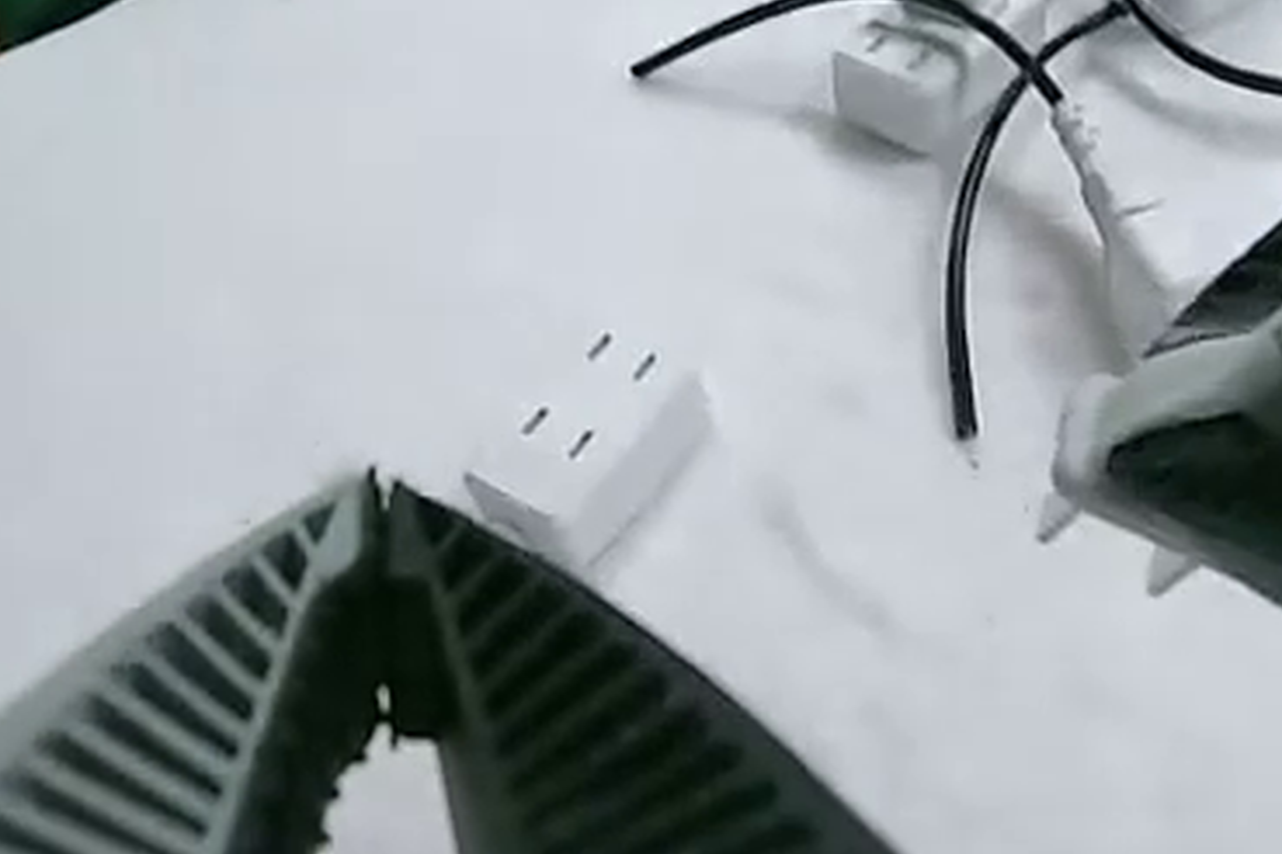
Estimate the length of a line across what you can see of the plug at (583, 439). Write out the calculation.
True size ≈ 2.8 cm
Endpoints: (536, 397), (652, 502)
Apparent size = sqrt((652 - 536)^2 + (502 - 397)^2) = 156 px
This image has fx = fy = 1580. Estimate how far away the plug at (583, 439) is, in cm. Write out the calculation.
Distance from the camera = focal length * true size / apparent size = 1580 * 2.8 / 156 = 28.4 cm
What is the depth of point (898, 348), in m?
0.293
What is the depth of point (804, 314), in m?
0.303
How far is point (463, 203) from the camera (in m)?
0.341
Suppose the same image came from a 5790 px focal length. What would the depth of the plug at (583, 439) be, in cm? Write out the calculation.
Distance from the camera = focal length * true size / apparent size = 5790 * 2.8 / 156 = 103.9 cm
